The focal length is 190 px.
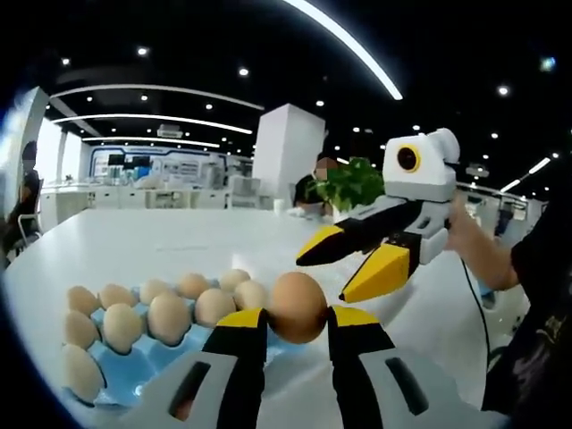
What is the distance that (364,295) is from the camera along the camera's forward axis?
4.04 inches

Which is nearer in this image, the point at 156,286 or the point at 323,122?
the point at 156,286

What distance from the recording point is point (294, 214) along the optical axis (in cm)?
112.2

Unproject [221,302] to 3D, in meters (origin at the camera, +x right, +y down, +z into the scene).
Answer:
(-0.066, 0.078, 0.155)

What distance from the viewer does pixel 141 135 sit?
4417mm

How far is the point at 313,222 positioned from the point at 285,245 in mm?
447

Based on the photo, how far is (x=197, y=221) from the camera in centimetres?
68.3

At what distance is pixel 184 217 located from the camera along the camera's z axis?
697mm

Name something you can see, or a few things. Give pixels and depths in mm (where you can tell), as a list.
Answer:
- light-blue moulded egg tray (134, 361)
- smooth brown egg (297, 307): 97 mm
- white bench (162, 242): 395 mm

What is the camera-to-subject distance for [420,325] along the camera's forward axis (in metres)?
0.196

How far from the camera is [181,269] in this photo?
0.964 feet

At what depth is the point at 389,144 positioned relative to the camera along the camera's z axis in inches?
6.80

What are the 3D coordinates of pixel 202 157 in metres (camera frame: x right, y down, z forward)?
(-3.252, -2.217, 6.066)

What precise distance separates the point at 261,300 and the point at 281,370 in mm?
75

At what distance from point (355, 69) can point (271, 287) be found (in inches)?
129.51

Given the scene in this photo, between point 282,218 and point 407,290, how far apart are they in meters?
0.733

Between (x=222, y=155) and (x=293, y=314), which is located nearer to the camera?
(x=293, y=314)

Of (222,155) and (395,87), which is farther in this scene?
(222,155)
